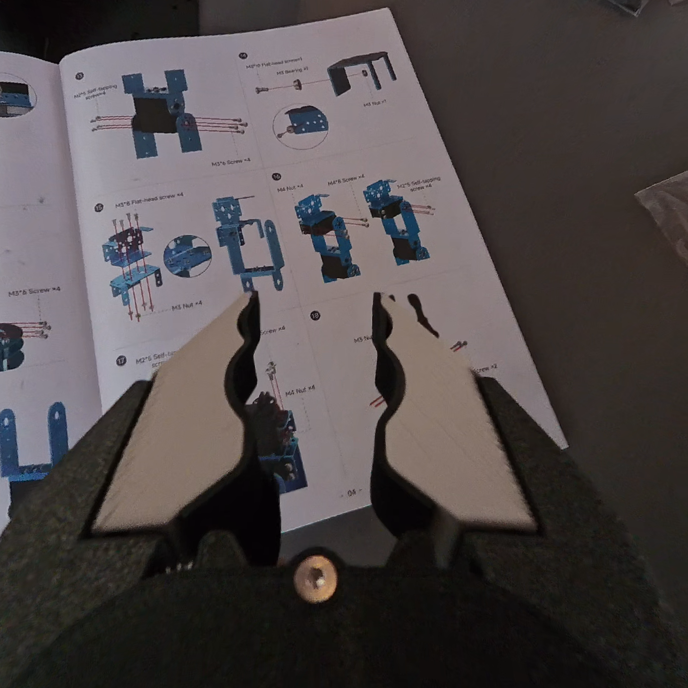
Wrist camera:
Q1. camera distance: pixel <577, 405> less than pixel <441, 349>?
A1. No.

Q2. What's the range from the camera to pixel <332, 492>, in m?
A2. Roughly 0.176m.

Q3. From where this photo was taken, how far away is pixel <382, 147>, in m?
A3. Depth: 0.221m.

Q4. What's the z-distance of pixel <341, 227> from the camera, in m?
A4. Around 0.207m.

